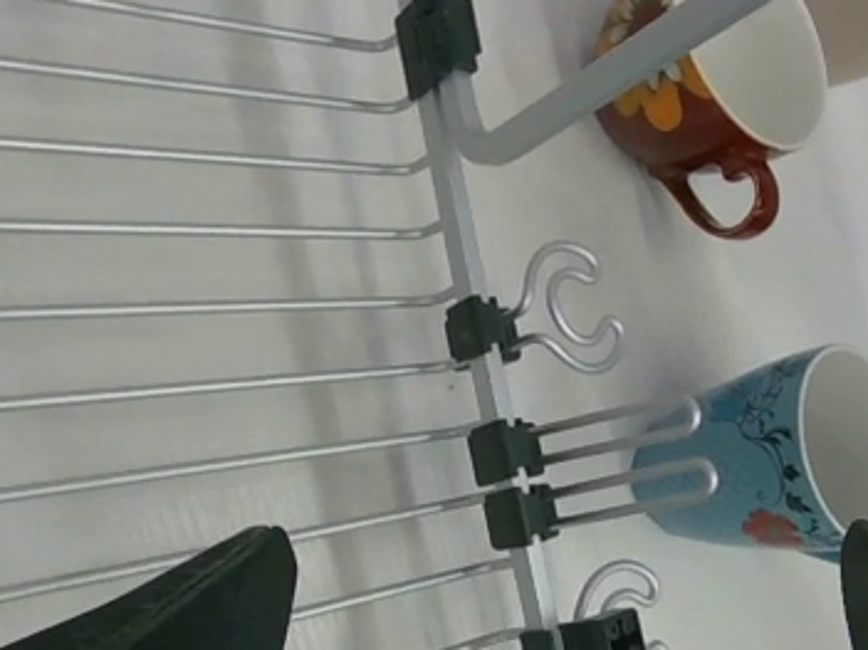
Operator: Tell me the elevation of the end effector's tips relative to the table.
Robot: The drop is 19.9 cm.
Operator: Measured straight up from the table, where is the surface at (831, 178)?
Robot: Its height is 0.0 cm.
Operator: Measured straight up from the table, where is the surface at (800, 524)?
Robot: It's 8.7 cm up.
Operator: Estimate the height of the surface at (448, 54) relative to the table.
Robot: It's 8.0 cm up.
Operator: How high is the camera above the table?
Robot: The camera is at 31.3 cm.
